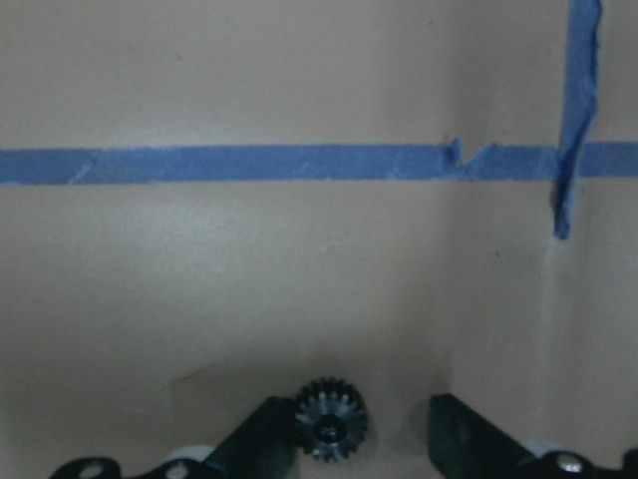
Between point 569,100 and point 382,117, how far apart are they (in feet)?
0.177

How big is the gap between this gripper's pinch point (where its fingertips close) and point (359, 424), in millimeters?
22

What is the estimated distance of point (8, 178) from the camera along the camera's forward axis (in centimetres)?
13.2

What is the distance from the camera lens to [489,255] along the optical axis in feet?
0.453

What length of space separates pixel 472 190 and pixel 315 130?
4.9 centimetres

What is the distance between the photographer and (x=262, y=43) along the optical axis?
0.128m

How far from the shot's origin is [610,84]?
0.431 ft

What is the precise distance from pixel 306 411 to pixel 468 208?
0.252 feet

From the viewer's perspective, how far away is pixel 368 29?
0.421ft

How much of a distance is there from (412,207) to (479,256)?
0.026 meters

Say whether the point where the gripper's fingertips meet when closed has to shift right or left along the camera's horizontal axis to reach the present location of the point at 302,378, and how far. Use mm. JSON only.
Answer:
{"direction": "left", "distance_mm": 18}

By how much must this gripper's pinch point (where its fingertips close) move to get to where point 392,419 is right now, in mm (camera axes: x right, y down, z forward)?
(10, -2, -15)

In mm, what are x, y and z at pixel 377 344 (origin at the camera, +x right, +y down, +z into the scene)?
(17, 32, 142)

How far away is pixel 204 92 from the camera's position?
13.0 centimetres

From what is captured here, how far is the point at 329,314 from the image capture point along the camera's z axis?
5.51 inches

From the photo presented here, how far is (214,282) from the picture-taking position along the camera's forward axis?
0.138 meters

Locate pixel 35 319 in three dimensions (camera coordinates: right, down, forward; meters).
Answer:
(-0.086, 0.024, 0.139)

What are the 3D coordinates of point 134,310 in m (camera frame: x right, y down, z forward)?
(-0.056, 0.021, 0.139)

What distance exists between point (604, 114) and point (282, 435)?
0.431 feet

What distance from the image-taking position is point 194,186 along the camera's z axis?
0.134 metres

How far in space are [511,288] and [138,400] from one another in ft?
0.392
